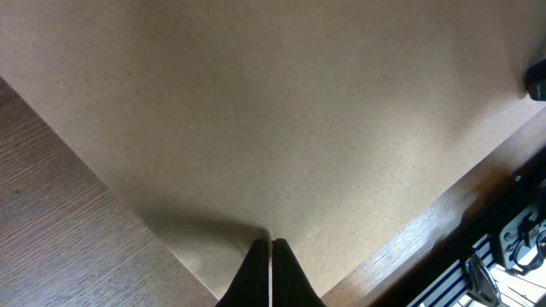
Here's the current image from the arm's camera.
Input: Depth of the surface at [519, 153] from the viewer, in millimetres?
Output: That's 322 mm.
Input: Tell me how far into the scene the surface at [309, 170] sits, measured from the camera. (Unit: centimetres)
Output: 9.8 cm.
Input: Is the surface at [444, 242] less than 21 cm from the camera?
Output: no
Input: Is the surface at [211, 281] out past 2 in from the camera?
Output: yes
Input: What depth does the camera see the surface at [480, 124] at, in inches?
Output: The surface at [480, 124] sits about 4.9 in away.
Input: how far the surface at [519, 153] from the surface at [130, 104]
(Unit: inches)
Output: Just about 16.2 in.
